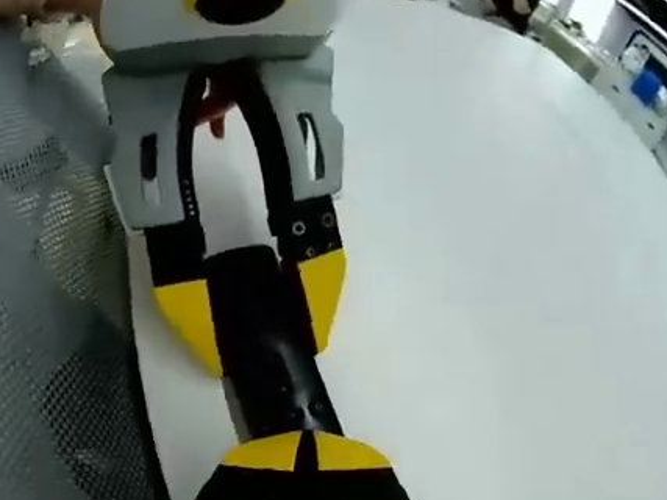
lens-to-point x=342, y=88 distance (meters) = 0.29
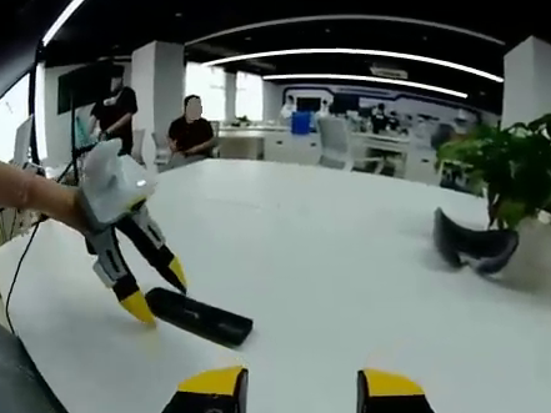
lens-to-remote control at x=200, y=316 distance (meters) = 0.27
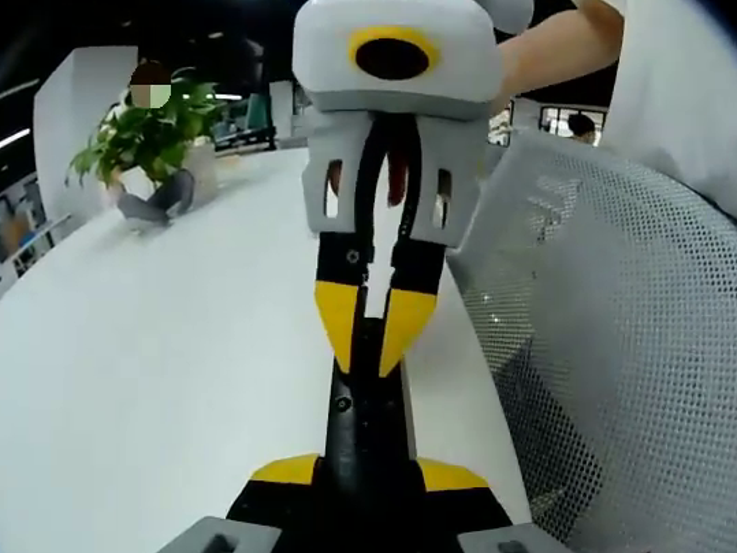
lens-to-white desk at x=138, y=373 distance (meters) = 0.16
